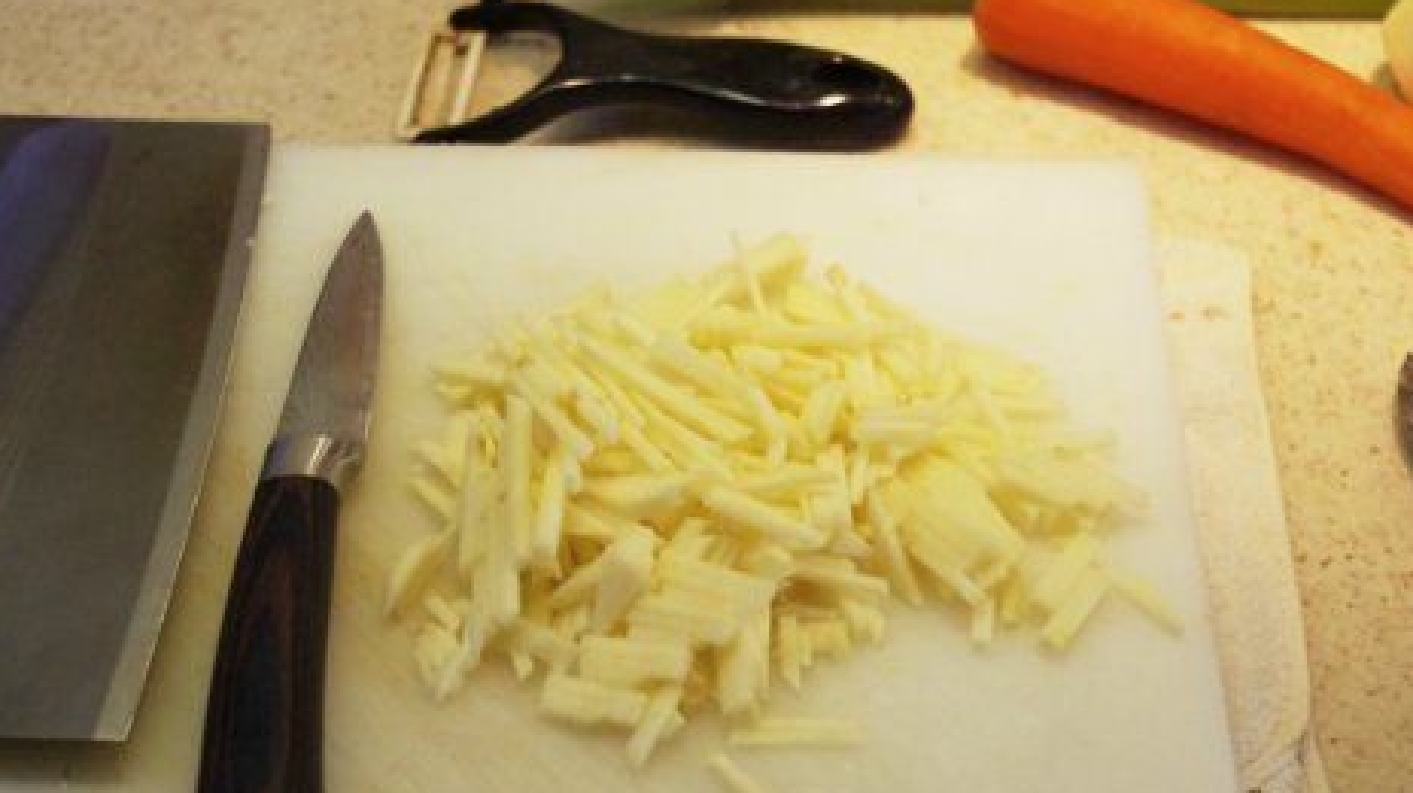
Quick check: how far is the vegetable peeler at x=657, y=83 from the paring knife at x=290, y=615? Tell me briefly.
235 mm or so.
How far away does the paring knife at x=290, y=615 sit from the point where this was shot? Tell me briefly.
627 mm.
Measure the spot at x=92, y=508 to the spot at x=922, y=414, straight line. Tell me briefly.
Around 208 mm.
